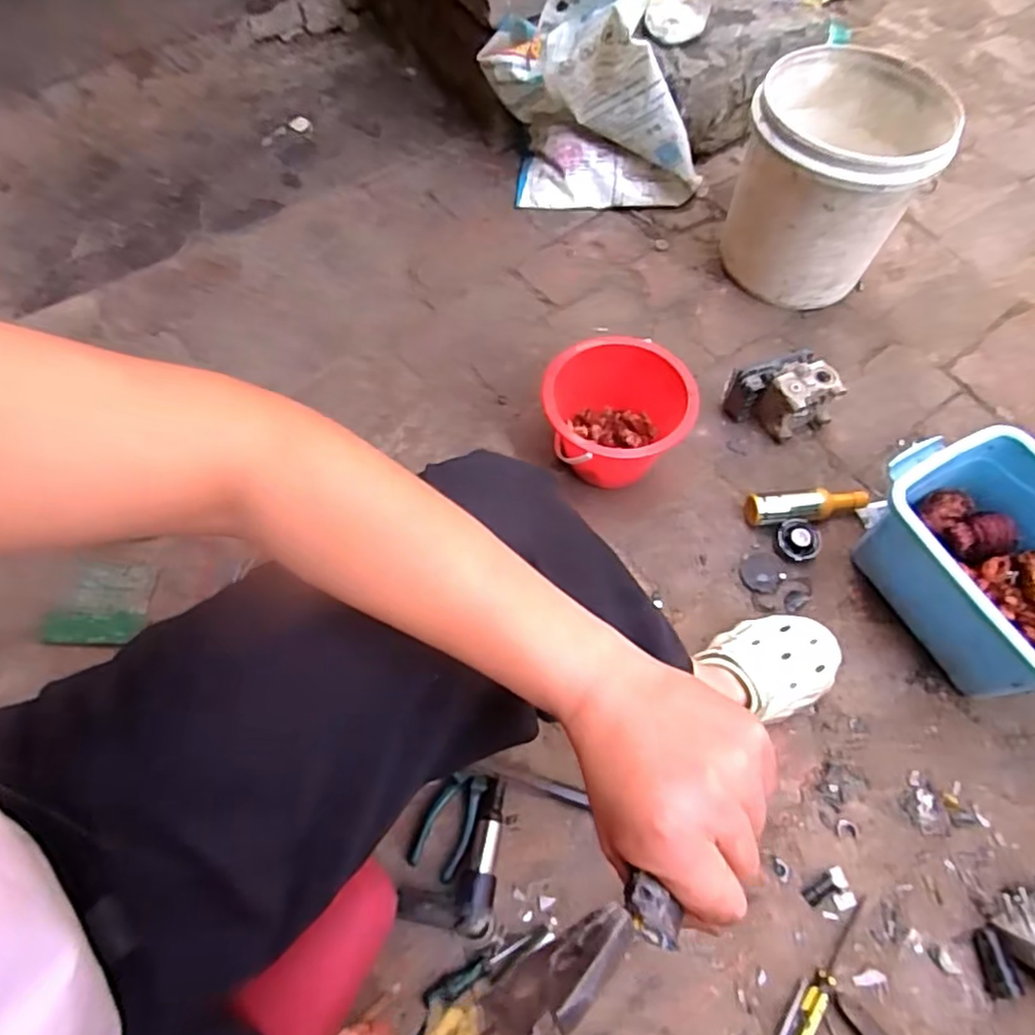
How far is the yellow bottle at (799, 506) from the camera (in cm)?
84.9
